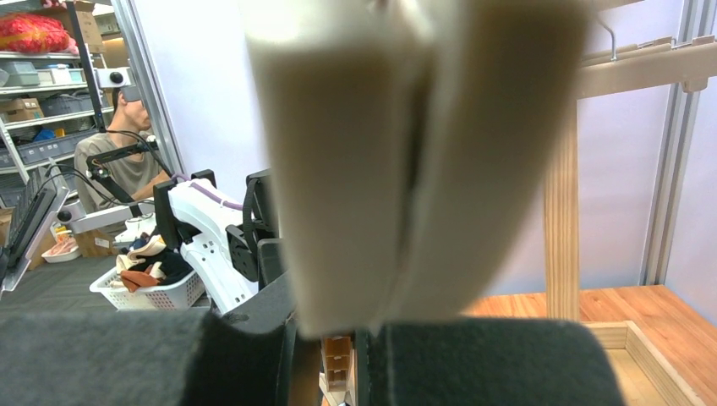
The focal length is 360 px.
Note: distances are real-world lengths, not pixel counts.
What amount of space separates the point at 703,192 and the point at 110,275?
1298mm

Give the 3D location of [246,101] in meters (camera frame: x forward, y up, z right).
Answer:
(0.765, 0.209, -0.229)

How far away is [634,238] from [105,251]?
12.608 ft

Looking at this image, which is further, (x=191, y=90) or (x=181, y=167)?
(x=181, y=167)

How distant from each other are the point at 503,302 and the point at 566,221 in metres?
0.319

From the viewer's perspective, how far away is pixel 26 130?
3555mm

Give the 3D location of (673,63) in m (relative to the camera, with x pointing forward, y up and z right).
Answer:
(0.324, 0.123, 0.286)

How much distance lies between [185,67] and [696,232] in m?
1.050

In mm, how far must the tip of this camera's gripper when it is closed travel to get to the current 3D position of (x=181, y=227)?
504

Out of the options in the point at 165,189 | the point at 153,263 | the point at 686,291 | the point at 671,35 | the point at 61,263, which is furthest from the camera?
the point at 61,263

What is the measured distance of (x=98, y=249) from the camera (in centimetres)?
329.7

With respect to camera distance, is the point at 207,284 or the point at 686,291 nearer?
the point at 207,284

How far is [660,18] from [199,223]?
836 millimetres

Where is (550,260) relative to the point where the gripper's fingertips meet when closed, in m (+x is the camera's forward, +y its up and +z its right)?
(0.420, -0.075, 0.312)

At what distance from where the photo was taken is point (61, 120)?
381.6cm

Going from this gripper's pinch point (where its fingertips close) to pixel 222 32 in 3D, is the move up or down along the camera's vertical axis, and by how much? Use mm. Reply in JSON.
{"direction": "up", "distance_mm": 355}

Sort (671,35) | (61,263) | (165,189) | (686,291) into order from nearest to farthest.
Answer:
(165,189) < (671,35) < (686,291) < (61,263)

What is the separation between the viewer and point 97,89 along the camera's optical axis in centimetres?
70.7

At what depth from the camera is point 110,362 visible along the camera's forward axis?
0.031 meters

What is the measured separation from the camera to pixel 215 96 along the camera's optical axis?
2.523 feet

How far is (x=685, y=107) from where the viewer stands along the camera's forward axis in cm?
65.6

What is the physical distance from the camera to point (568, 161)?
50.6 centimetres

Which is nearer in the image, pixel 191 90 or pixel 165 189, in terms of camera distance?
pixel 165 189

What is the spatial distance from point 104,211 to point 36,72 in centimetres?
406.4

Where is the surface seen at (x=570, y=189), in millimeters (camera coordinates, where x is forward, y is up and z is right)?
(518, 17, 308)

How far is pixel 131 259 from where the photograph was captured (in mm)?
915

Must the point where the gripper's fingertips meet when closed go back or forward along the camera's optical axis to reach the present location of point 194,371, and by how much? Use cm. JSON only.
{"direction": "back", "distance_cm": 11.4}
